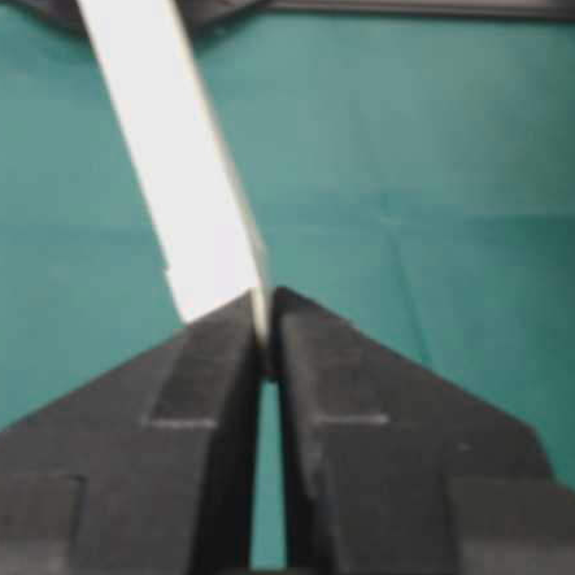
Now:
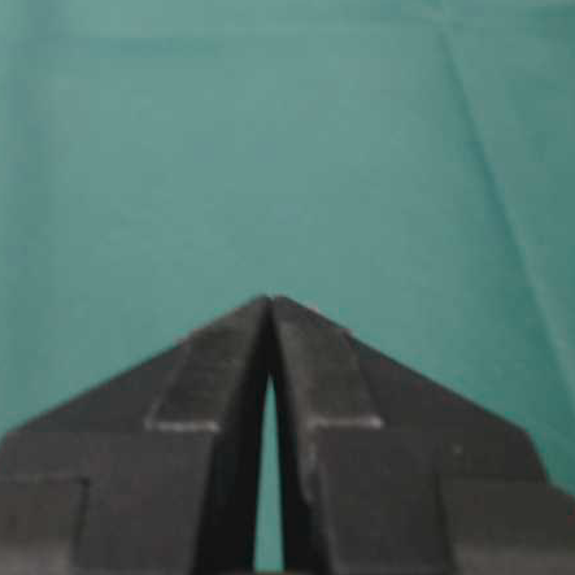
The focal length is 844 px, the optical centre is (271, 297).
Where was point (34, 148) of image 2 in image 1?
[7, 251]
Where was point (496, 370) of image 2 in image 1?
hidden
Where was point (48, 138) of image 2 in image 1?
[21, 242]
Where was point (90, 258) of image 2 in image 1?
[55, 356]
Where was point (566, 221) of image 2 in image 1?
[490, 333]
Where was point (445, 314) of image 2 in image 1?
hidden
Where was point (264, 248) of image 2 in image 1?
hidden
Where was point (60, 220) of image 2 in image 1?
[29, 318]
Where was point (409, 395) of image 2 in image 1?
on the gripper
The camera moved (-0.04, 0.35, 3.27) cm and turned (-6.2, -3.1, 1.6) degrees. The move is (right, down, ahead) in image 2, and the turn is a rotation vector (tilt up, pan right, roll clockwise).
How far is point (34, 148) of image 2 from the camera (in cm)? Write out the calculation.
Same point in image 1: (7, 251)
Lens distortion: small
Corrected for the turn = (7, 251) rotated by (6.2, 3.1, -1.6) degrees = (51, 167)
Disparity in y = 167 - 148 = 19 px
Pixels from centre = 167 - 297 = -130 px
Depth = (focal length · move down - pixels from centre · move ahead) / disparity = (844 · 0.35 - (-130) · 3.27) / 19 = (295.4 - (-425.1)) / 19 = 720.5 / 19 = 37.9 cm
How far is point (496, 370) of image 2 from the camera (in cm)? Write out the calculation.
Same point in image 1: hidden, so can't triangulate
Depth ≈ 31.4 cm
